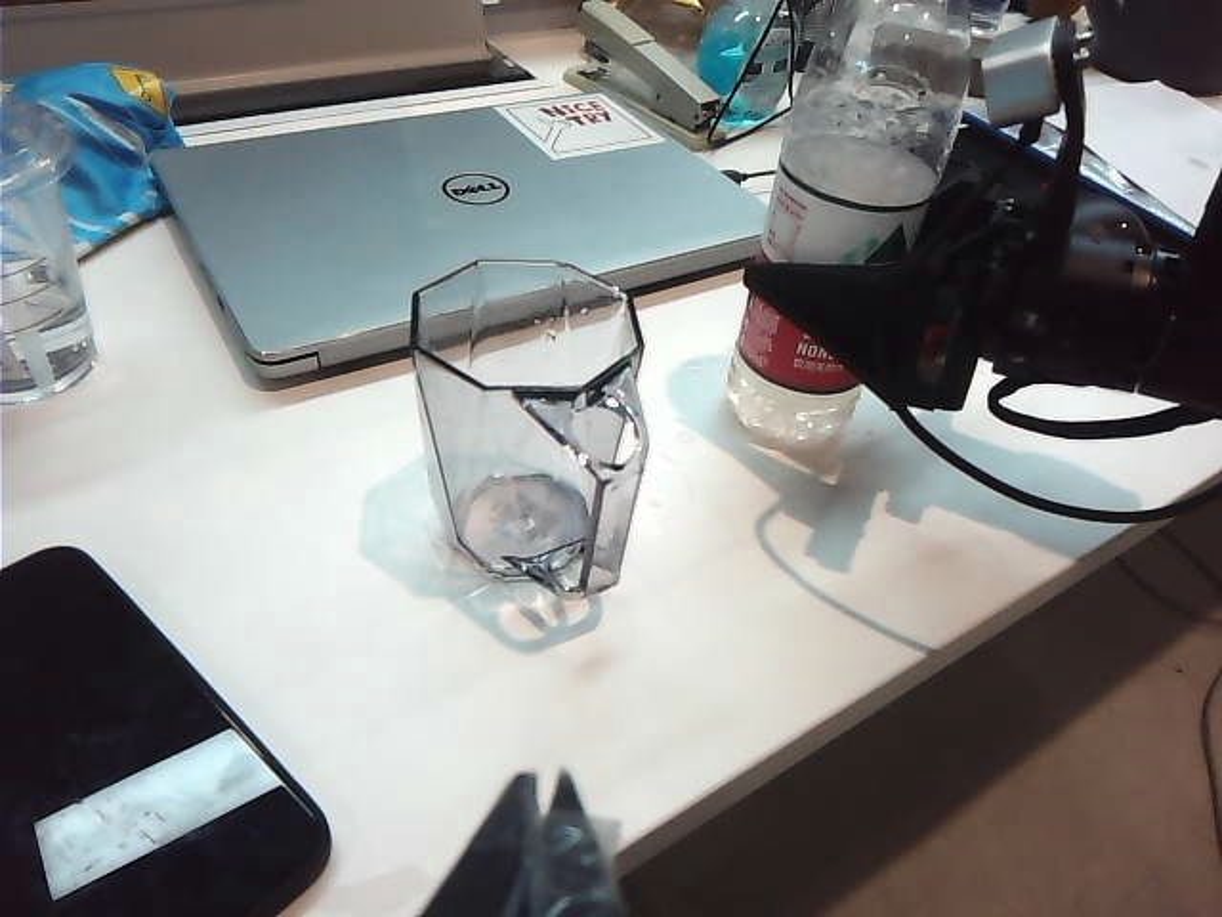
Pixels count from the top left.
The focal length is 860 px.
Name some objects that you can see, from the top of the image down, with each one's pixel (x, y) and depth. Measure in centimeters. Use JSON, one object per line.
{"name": "gray stapler", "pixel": [629, 62], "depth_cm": 66.8}
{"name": "blue plastic bag", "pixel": [115, 115], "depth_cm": 51.0}
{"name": "silver Dell laptop", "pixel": [316, 247], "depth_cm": 46.1}
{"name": "clear drinking glass", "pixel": [46, 341], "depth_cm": 37.4}
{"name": "clear drinking glass", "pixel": [533, 423], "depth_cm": 26.9}
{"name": "black smartphone", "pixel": [130, 788], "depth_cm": 25.7}

